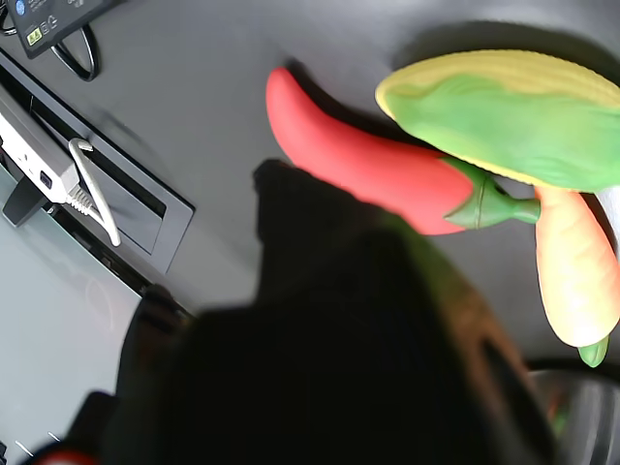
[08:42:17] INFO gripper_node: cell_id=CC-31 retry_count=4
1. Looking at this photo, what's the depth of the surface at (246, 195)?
28.9 centimeters, roughly.
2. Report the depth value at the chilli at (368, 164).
Depth: 18.6 centimeters.
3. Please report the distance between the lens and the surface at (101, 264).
The camera is 50.3 centimeters from the surface at (101, 264).
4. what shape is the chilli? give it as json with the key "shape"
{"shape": "long and slightly curved"}
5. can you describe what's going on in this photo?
a few toy-looking vegetables, including a red chilli, a corn cob and an orange carrot-like one, lie on a dark grey surface. a big blurry black shape fills the lower middle, probably part of the gripper. on the left there's a rectangular opening in the surface with a white device and a cable plugged into it.
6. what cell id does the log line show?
the cell id is CC-31.
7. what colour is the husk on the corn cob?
the husk is green.
